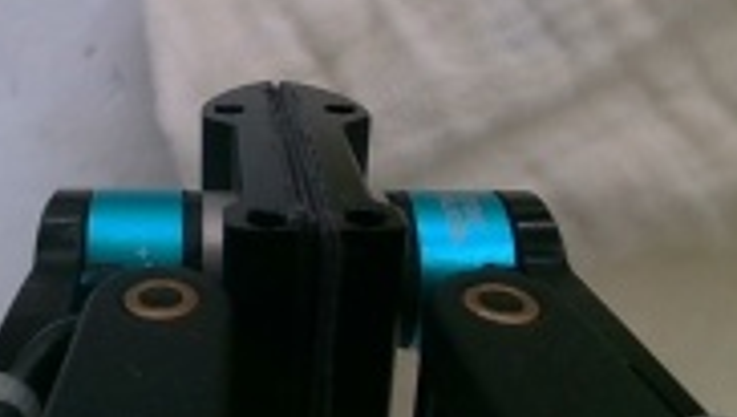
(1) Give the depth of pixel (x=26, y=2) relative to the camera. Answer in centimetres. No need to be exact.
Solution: 17 centimetres
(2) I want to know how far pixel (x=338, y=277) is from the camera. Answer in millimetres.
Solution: 80 millimetres
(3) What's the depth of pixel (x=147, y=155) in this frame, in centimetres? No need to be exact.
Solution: 16 centimetres
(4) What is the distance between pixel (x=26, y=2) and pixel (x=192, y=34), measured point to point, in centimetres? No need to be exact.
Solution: 4 centimetres
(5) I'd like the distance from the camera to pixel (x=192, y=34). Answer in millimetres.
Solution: 159 millimetres
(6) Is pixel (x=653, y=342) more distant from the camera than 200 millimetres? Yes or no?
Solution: no
